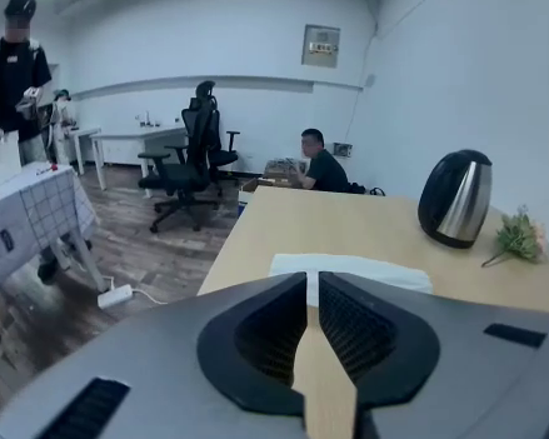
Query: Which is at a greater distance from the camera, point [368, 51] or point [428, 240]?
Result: point [368, 51]
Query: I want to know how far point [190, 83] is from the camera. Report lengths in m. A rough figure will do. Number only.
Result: 2.2
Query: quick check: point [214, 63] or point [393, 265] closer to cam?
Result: point [393, 265]
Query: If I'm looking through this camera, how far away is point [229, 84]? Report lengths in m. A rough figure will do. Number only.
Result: 2.1
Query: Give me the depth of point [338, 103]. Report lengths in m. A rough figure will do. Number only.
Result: 2.0
